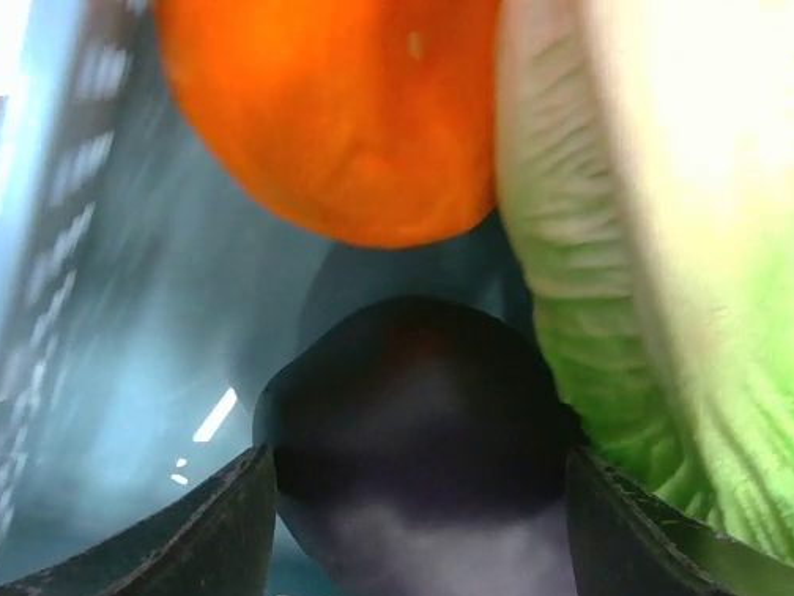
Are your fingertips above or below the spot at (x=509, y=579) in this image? The fingertips appear above the spot at (x=509, y=579) in the image.
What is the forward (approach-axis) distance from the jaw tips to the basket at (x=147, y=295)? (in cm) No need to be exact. Approx. 4 cm.
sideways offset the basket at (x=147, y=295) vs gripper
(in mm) Probably 69 mm left.
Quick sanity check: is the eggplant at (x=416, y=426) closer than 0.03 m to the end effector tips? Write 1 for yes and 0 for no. 1
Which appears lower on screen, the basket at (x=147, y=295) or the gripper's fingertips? The gripper's fingertips are lower in the photo.
